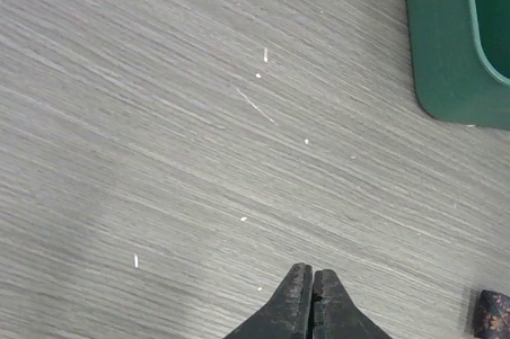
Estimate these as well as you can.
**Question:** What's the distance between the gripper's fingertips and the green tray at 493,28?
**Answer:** 31.1 centimeters

